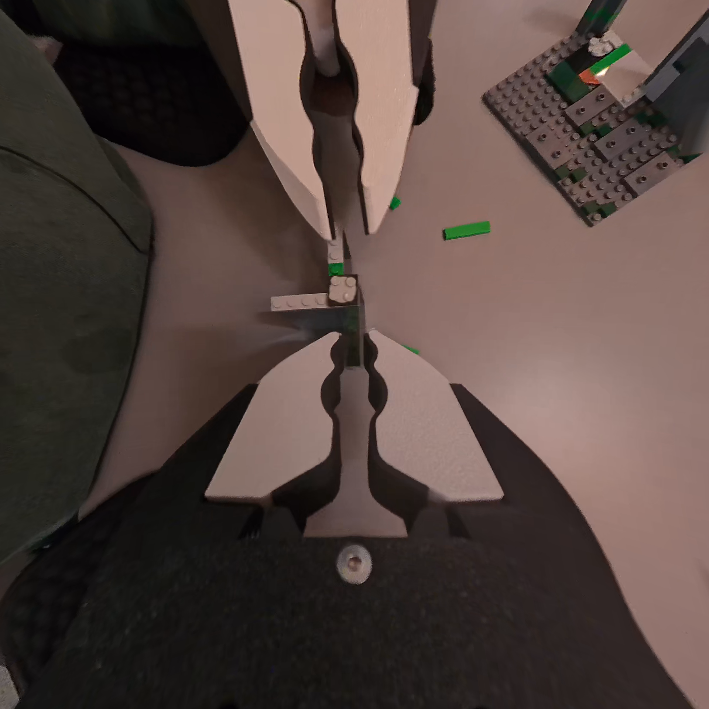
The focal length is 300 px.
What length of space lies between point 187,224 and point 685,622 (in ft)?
1.44

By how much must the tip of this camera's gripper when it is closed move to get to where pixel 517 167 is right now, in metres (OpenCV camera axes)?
(0.120, -0.130, 0.076)

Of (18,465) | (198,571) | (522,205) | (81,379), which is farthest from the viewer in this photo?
(522,205)

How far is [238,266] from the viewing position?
0.24 m

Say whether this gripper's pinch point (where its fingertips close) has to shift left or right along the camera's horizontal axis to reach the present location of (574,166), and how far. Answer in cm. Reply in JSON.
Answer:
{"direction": "right", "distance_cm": 15.5}

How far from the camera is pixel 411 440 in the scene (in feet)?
0.25

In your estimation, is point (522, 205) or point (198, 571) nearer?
point (198, 571)

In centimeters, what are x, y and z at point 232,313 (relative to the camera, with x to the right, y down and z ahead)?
(-9.6, -3.2, 23.3)

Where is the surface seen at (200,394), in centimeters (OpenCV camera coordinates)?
(-11.9, 3.1, 23.0)

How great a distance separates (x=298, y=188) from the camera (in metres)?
0.13

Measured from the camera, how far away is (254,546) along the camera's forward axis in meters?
0.05

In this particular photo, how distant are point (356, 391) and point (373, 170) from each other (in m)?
0.14

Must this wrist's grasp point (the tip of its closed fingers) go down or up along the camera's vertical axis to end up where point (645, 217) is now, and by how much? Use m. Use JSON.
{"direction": "up", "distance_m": 0.087}

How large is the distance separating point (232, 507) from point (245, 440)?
1.7cm

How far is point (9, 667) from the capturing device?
206 millimetres

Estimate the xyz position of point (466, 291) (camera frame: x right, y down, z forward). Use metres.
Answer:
(0.081, -0.046, 0.216)

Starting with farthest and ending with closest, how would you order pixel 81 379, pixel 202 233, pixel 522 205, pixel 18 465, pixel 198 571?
pixel 202 233
pixel 522 205
pixel 81 379
pixel 18 465
pixel 198 571

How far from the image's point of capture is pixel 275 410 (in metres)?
0.09

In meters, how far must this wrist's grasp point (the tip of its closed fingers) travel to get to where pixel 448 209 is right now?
0.14

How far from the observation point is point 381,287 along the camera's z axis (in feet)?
0.73

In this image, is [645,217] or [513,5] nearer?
[645,217]

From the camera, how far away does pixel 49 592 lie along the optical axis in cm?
20.6

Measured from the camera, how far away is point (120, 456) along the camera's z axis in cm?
23.1

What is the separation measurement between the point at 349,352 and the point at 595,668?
0.12 metres

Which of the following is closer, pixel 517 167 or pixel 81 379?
pixel 81 379

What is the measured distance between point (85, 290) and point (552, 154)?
12.95 inches

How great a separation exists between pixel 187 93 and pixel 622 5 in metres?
0.32
